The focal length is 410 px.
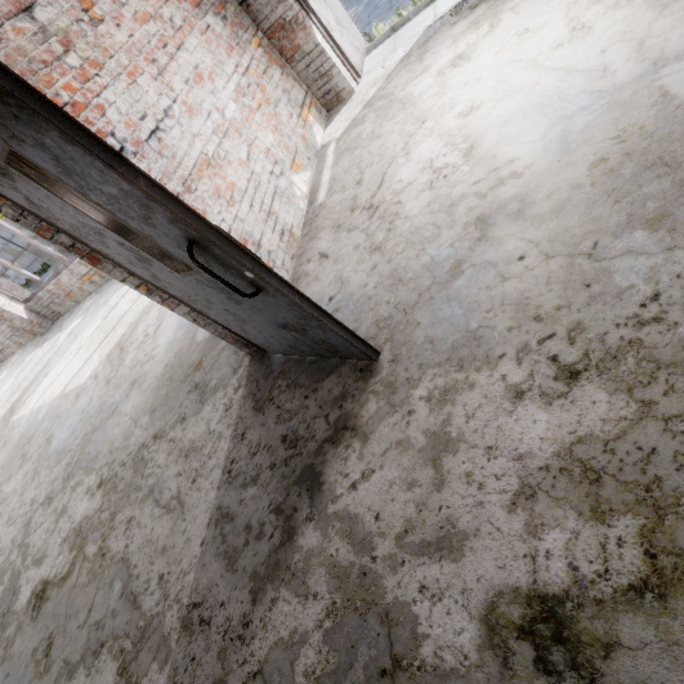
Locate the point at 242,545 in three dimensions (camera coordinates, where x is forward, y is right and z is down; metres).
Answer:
(2.65, -0.59, 1.23)

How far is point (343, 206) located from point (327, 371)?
183cm

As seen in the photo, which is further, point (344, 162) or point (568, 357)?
point (344, 162)

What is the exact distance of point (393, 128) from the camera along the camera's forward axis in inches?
159

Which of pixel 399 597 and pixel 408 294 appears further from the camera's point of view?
pixel 408 294

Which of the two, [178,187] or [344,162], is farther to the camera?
[344,162]

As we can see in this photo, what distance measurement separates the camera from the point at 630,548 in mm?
1391

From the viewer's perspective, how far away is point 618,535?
4.68 feet

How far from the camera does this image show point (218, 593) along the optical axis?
260 cm

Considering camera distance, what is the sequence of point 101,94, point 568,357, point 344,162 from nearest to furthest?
point 568,357
point 101,94
point 344,162

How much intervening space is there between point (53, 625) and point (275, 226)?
3.82 meters

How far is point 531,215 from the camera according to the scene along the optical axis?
2330mm

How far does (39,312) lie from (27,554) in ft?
25.5

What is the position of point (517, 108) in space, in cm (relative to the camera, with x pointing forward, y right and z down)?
(288, 131, -174)

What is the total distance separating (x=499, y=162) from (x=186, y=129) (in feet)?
8.34

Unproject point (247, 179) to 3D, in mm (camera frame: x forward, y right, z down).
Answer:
(3842, -873, -1535)

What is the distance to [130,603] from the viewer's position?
3.12 meters

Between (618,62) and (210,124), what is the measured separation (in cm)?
321

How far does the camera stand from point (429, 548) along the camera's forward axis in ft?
6.10

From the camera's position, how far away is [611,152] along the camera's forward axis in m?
2.16

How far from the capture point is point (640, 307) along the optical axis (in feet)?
5.58

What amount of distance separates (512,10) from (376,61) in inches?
242

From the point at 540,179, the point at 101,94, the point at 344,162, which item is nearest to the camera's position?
the point at 540,179
